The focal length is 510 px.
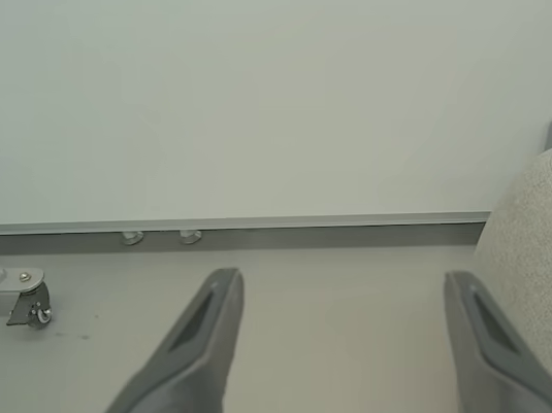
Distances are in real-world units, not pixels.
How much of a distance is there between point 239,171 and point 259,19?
0.705 feet

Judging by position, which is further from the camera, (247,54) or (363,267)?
(363,267)

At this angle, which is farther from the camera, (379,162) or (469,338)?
(379,162)

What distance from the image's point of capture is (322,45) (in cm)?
62.7

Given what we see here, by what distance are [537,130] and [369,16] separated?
0.268 meters

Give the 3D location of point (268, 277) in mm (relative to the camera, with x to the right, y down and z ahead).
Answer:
(-10, 112, 789)

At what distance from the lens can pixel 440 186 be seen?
718mm

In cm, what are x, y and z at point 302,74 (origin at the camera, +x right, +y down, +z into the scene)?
(3.5, -16.5, 65.1)

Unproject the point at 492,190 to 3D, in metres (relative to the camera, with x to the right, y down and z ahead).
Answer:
(0.312, -0.024, 0.710)

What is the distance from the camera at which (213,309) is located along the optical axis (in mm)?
96

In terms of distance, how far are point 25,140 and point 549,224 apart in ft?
2.272

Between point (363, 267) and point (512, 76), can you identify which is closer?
point (512, 76)

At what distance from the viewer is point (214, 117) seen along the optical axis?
2.297 ft

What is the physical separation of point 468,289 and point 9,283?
2.523ft

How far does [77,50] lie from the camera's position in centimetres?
67.0

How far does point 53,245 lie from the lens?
929mm

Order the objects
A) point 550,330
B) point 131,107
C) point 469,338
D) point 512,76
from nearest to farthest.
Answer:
point 469,338
point 550,330
point 512,76
point 131,107

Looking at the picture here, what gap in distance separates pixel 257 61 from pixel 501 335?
0.602 metres

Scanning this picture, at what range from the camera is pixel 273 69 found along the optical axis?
0.651 metres

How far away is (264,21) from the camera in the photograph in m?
0.619

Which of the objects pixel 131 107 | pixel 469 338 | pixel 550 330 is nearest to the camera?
pixel 469 338

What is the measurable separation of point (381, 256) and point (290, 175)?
0.200 metres

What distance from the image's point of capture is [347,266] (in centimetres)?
78.5
